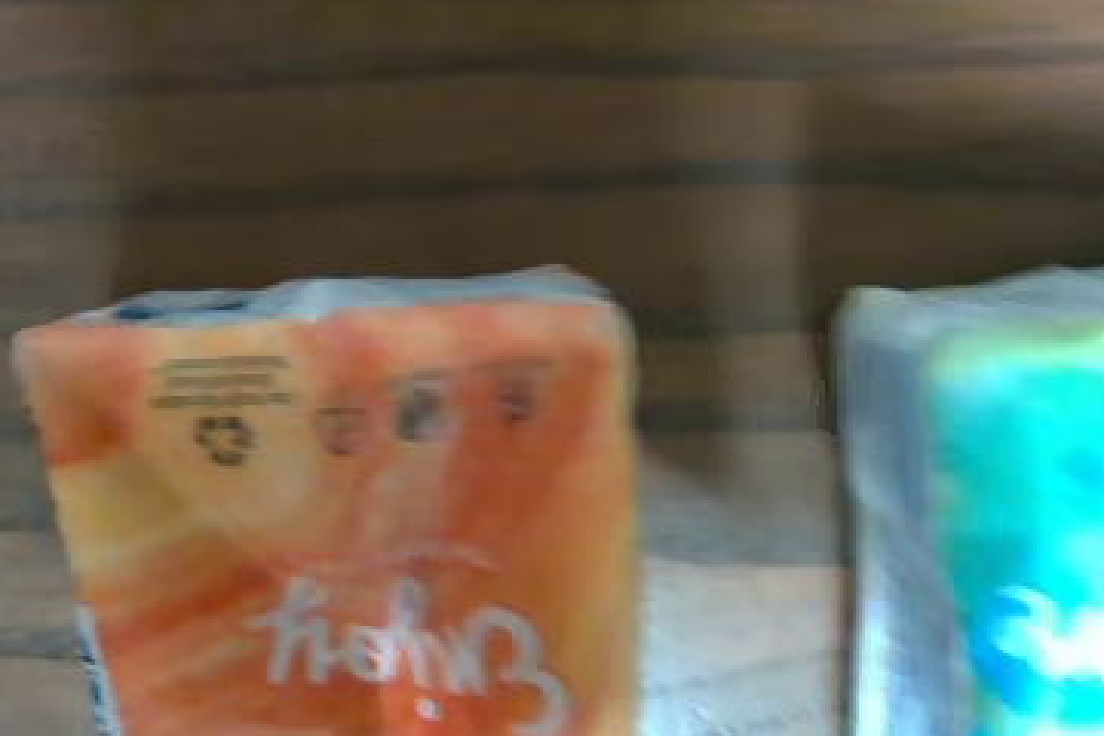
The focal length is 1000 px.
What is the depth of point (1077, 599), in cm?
9.9
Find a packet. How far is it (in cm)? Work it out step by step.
Position in the image: (341, 446)
Edge pixels: (88, 663), (634, 637)
Apparent size = √((634 − 88)² + (663 − 637)²) = 547 px
True size ≈ 4.9 cm
Depth = focal length × true size ÷ apparent size = 1000 × 4.9 ÷ 547 = 9.0 cm
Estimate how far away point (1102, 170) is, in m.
0.125
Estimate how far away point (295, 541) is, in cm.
8.7
